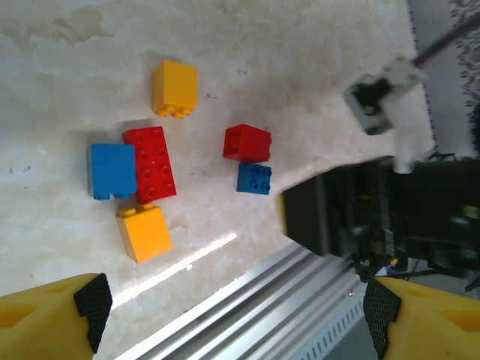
Ignoring sideways offset, the loose legos seen at <150, 164> is ahead of the fingertips along the gripper's pointing direction by 166 millimetres.
